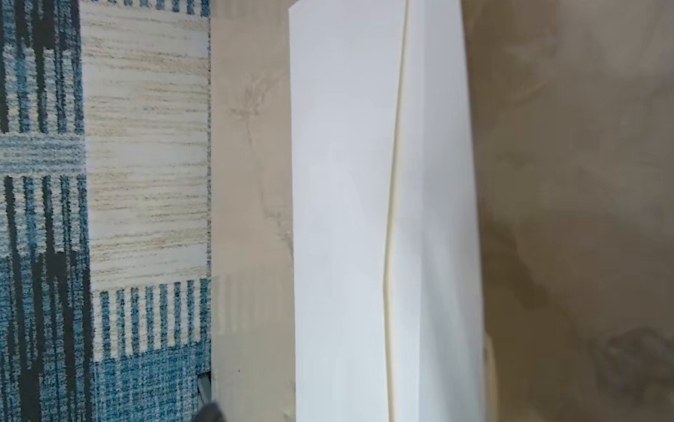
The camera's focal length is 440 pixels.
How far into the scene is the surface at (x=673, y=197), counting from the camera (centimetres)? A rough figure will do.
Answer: 8 cm or so.
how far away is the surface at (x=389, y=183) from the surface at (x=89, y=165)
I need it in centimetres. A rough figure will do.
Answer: Looks like 36 cm.
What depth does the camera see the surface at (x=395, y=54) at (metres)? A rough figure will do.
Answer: Roughly 0.14 m from the viewpoint.
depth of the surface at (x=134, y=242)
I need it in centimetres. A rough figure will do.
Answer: Maybe 44 cm.
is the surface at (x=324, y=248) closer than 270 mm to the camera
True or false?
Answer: true
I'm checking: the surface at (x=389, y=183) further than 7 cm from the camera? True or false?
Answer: true
